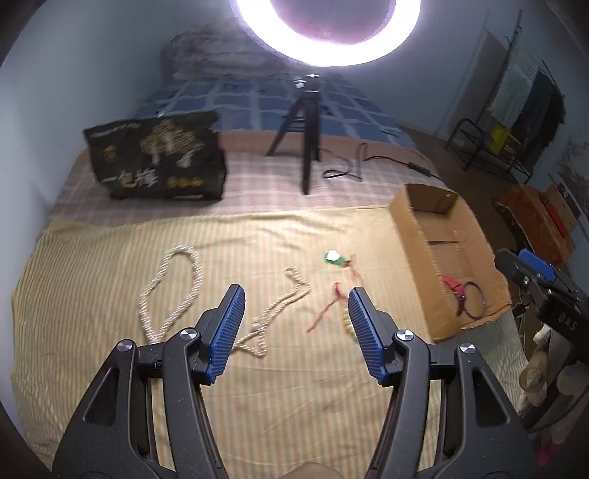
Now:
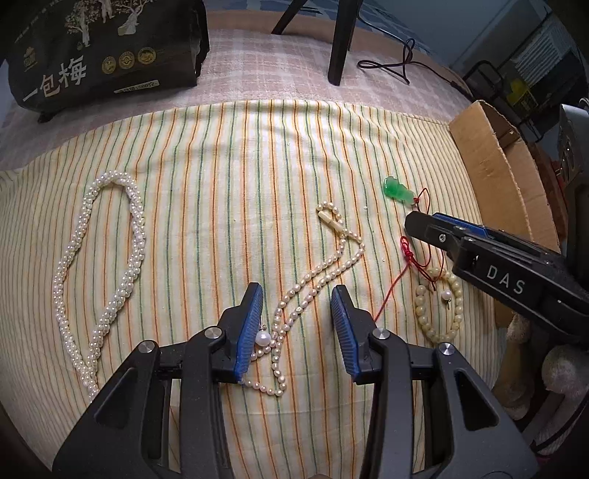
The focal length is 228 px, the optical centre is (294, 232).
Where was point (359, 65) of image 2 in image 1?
[324, 176]
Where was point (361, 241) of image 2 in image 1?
[309, 285]
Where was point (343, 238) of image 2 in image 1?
[299, 283]
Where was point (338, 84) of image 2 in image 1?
[306, 194]
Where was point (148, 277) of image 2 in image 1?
[202, 297]
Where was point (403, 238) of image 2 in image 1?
[336, 284]
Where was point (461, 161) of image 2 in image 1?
[396, 231]
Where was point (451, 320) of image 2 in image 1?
hidden
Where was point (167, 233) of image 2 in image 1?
[212, 278]
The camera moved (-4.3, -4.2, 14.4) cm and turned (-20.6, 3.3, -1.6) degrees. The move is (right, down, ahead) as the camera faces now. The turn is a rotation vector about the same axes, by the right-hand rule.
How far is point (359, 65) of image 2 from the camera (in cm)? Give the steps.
Match in image 1: (324, 176)
Lens distortion: too large to triangulate
Estimated depth ~ 22.3 cm
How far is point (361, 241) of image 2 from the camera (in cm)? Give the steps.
Match in image 1: (309, 285)
Lens distortion: small
With the camera's turn undone = (309, 285) rotated by (20.6, -3.3, 1.6) degrees = (295, 202)
Shift in x = 295 - 361 = -66 px
Pixels from centre = 295 - 294 = 1 px
Depth = (focal length * move right - pixels from centre * move ahead) / shift = (228 * (-4.3) - 1 * 14.4) / (-66) = (-980.4 - 14.4) / (-66) = -994.8 / (-66) = 15.1 cm
